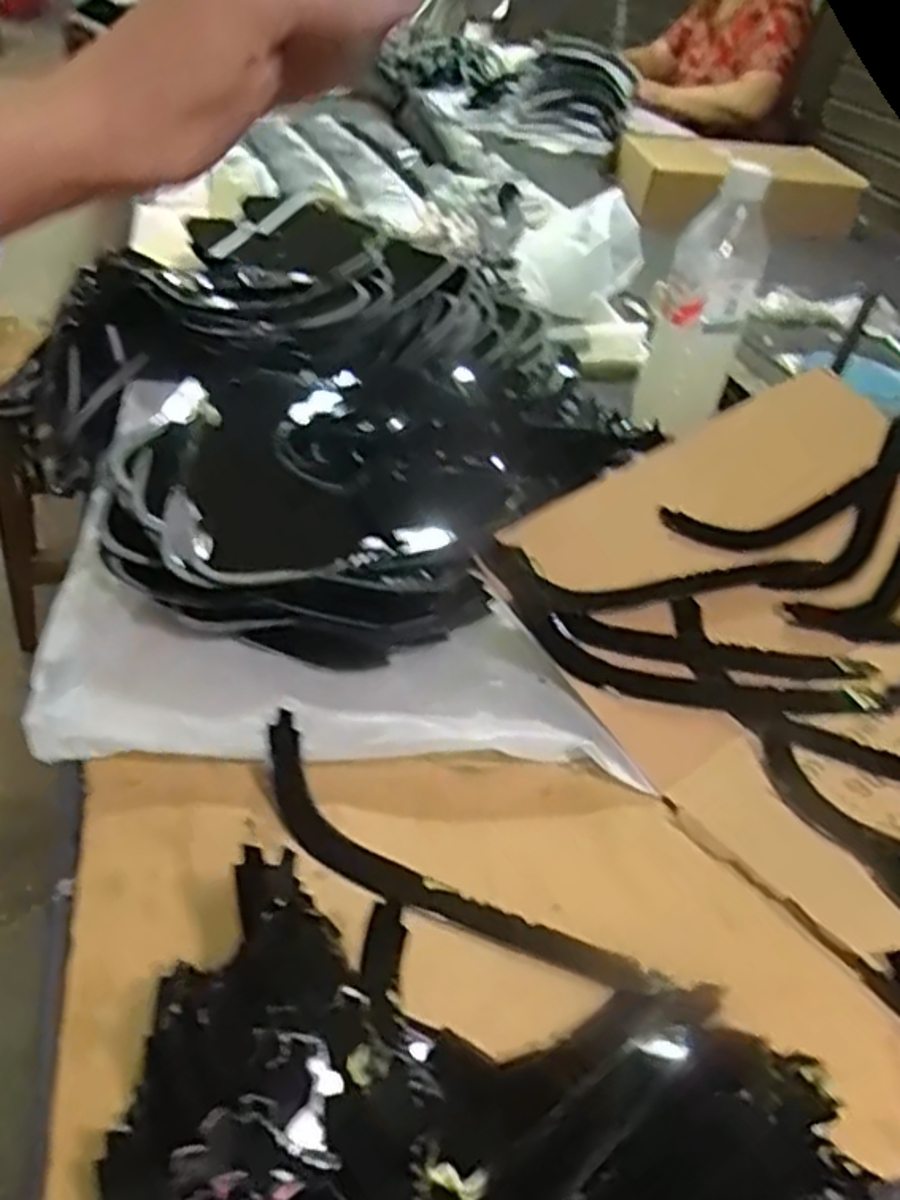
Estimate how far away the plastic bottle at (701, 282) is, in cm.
75.3
